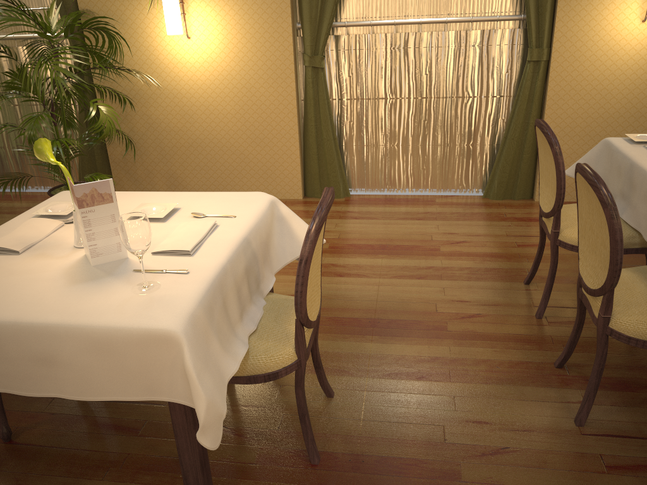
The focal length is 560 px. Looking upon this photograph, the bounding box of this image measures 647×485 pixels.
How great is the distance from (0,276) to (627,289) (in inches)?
84.8

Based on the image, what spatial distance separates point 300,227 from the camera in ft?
7.84

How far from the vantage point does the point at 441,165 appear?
4.53 m

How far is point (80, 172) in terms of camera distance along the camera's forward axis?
16.1 feet

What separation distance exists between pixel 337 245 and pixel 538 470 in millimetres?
2062

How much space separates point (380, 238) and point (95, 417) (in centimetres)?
216

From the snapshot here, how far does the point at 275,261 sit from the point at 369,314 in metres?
0.80

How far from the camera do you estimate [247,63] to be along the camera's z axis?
426 cm

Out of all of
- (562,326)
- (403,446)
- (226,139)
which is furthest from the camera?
(226,139)

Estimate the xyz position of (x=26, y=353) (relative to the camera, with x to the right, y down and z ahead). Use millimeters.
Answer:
(-815, 306, 1539)

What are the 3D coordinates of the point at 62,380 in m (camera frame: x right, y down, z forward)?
(-0.73, 0.38, 1.56)

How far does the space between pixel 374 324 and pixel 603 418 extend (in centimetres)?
109

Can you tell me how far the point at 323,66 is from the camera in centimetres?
421

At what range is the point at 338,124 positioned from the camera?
4.52m

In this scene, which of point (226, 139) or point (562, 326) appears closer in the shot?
point (562, 326)

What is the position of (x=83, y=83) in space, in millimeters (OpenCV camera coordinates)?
(-1836, -1214, 4279)

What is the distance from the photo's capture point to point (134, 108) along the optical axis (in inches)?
171

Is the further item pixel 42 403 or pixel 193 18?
pixel 193 18

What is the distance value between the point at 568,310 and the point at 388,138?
2146 millimetres

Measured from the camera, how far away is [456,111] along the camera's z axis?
435cm

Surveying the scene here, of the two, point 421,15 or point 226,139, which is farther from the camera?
point 226,139

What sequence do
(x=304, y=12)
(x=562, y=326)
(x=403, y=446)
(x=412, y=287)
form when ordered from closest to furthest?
(x=403, y=446) → (x=562, y=326) → (x=412, y=287) → (x=304, y=12)

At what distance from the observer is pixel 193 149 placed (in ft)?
15.1
